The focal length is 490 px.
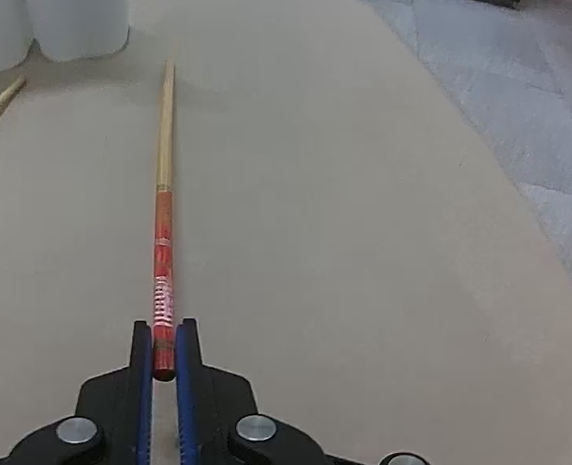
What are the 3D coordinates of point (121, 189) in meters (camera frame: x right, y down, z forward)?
(-0.077, -0.020, 0.220)

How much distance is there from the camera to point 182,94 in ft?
0.903

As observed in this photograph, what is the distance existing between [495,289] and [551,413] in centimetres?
5.8

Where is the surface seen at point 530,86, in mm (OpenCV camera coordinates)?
(786, -425, 1339)

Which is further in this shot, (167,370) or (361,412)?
(361,412)

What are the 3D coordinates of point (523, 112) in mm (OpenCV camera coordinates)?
(688, -314, 1232)

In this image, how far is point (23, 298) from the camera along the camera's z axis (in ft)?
0.573

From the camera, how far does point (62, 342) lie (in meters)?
0.164

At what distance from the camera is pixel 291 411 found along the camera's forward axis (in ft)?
0.508

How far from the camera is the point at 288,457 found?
0.252 feet

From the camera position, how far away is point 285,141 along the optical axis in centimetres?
24.9

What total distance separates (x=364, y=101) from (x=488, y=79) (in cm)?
126.7

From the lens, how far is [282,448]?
7.9 cm

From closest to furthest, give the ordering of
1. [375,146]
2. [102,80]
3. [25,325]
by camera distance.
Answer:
1. [25,325]
2. [375,146]
3. [102,80]

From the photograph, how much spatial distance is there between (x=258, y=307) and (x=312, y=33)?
235 mm

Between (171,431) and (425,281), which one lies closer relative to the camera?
(171,431)

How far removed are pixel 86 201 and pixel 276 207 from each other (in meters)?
0.088

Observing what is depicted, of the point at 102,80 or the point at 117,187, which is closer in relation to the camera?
the point at 117,187

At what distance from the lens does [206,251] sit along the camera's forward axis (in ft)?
0.650

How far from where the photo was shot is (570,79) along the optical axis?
4.607ft

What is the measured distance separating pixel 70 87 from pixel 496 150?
1.060 meters

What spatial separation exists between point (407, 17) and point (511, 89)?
0.504 meters

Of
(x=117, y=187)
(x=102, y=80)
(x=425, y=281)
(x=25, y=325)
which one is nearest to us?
(x=25, y=325)
